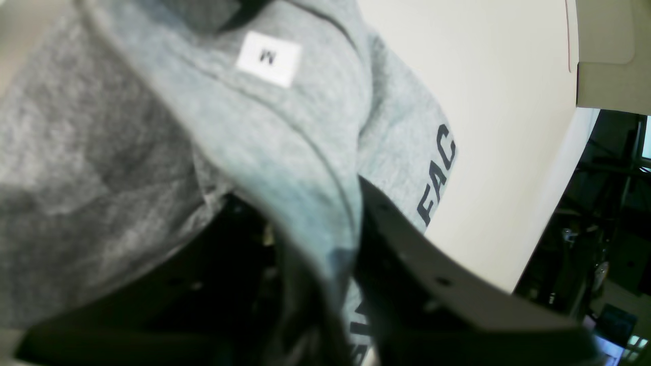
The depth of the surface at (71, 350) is 3.7 cm.
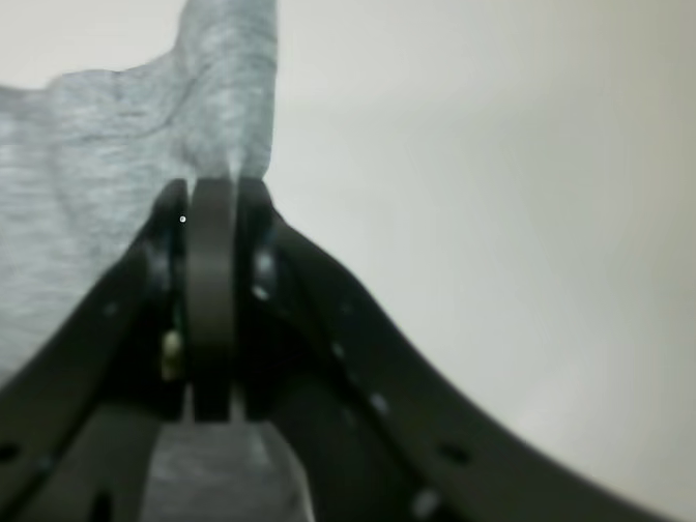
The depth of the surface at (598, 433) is 21.6 cm.
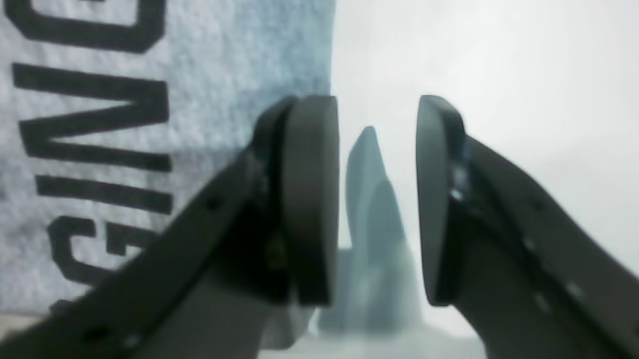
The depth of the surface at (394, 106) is 14.2 cm.
